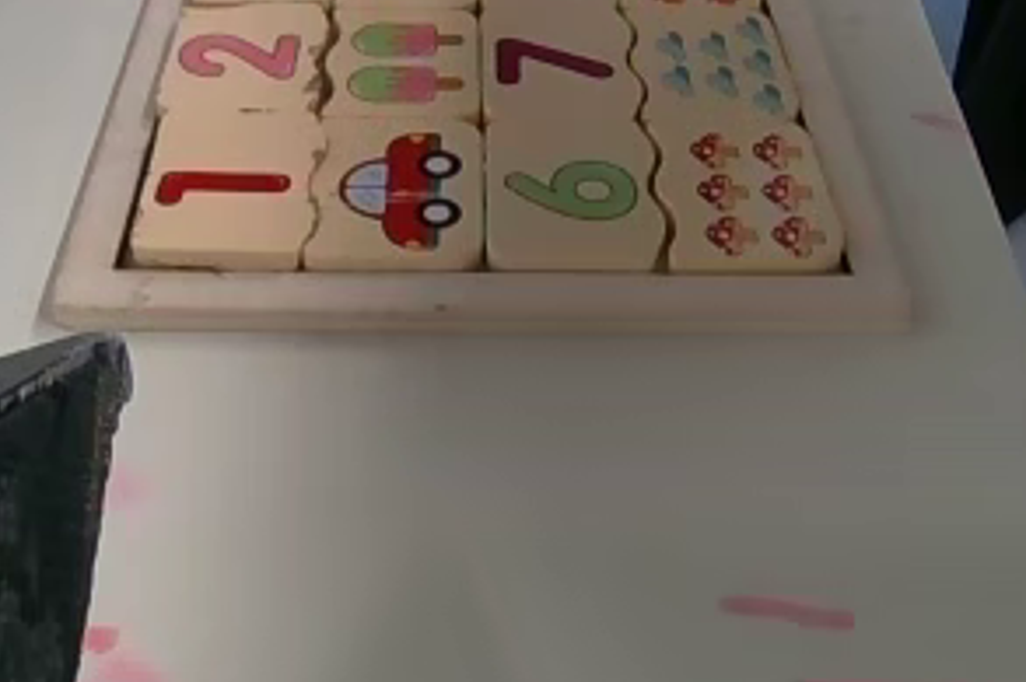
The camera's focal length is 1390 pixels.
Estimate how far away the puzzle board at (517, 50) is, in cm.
27.0
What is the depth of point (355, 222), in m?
0.226
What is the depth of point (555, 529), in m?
0.185
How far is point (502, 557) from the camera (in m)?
0.182
